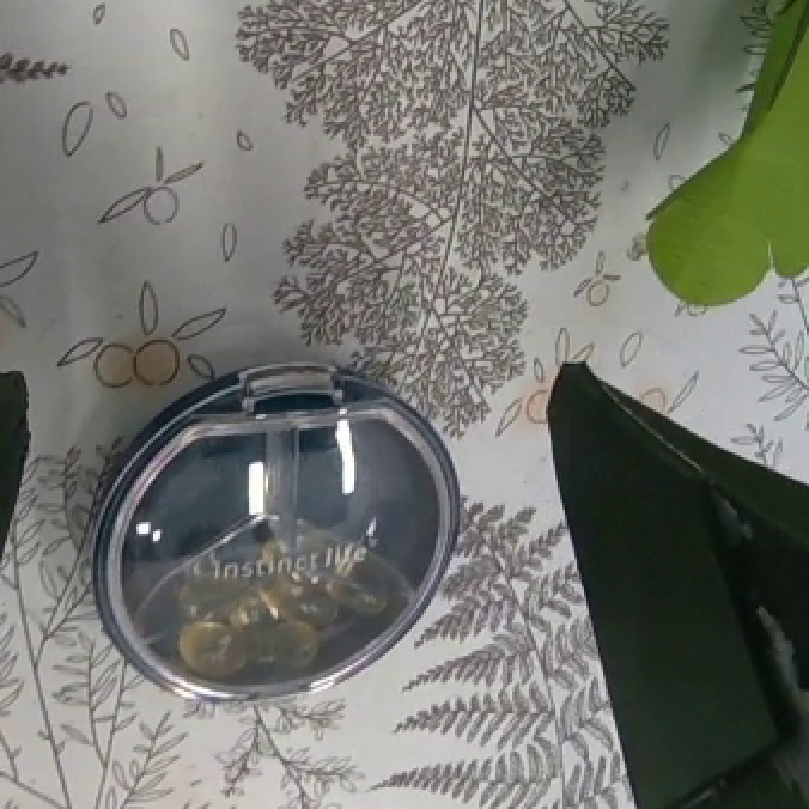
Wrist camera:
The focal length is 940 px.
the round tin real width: 7.5 centimeters
